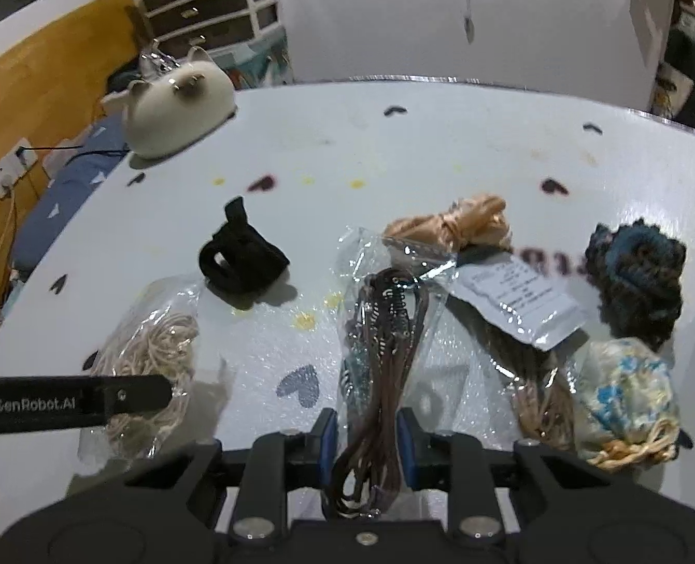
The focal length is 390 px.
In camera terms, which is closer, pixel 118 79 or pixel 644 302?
pixel 644 302

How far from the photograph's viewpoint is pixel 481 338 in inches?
9.46

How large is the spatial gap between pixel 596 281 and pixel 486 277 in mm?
99

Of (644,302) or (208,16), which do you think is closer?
(644,302)

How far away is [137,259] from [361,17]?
3.295 ft

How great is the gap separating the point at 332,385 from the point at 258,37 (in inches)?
40.25

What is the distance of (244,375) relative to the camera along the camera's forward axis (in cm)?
25.1

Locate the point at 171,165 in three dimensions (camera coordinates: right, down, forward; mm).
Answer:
(-238, -161, 468)

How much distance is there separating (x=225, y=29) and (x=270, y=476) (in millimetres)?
1116

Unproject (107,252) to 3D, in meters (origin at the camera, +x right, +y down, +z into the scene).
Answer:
(-0.271, -0.039, 0.374)

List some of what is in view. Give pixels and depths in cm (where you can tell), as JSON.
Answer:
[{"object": "white-and-blue floral scrunchie", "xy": [626, 396], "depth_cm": 14.3}, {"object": "black fabric band", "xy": [241, 262]}, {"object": "dark teal scrunchie", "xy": [637, 278], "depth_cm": 19.9}, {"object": "peach scrunchie", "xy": [460, 221], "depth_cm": 25.8}, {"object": "white label", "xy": [523, 299], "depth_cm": 22.8}]

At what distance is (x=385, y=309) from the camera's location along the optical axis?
147mm

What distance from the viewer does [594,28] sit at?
2.437ft

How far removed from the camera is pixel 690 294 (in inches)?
9.01

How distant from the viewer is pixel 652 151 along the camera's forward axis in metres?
0.360

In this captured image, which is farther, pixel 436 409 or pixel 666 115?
pixel 666 115

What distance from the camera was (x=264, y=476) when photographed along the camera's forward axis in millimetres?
69

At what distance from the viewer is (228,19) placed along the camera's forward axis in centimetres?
82.4
